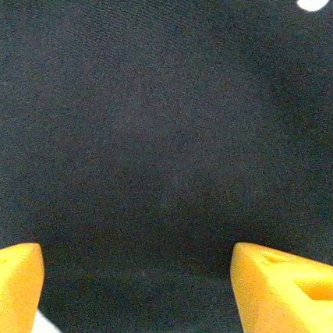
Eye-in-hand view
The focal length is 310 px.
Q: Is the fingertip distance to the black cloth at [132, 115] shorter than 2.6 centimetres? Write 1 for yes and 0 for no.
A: 0
